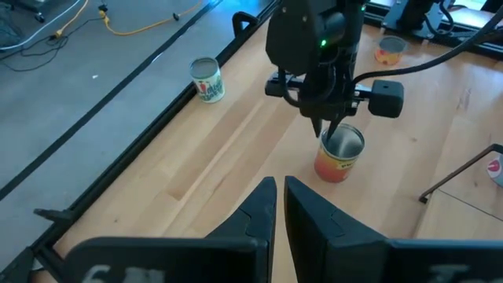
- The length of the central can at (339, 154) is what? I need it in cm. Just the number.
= 11
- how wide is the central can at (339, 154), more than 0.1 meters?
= No
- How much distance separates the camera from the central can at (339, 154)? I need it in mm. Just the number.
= 399
